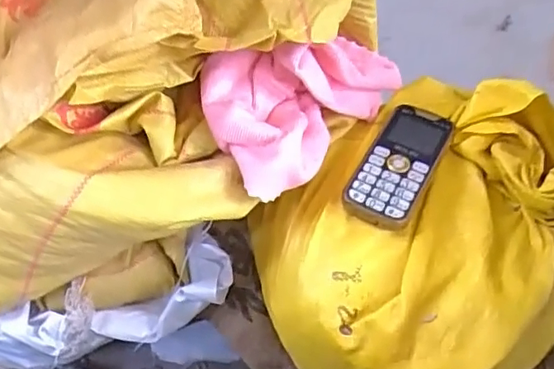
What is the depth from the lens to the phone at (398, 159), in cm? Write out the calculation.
Opposite edges: (428, 112), (366, 221)
Physical size parallel to the image plane ≈ 10.9 cm
Size in pixels = sqrt((428 - 366)^2 + (221 - 112)^2) = 125 px
Focal length ≈ 550 px
Depth = focal length * physical size / size in pixels = 550 * 10.9 / 125 = 48.0 cm
